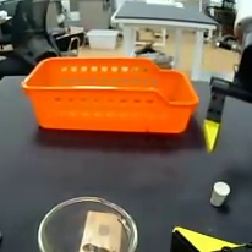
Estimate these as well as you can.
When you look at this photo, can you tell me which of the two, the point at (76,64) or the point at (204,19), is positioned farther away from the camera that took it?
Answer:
point at (204,19)
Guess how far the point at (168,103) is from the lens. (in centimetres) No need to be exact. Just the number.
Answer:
41
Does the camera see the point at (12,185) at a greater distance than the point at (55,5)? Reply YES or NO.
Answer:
NO.
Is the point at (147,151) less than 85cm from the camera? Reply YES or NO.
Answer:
YES.
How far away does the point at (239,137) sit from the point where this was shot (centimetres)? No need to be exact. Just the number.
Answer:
46
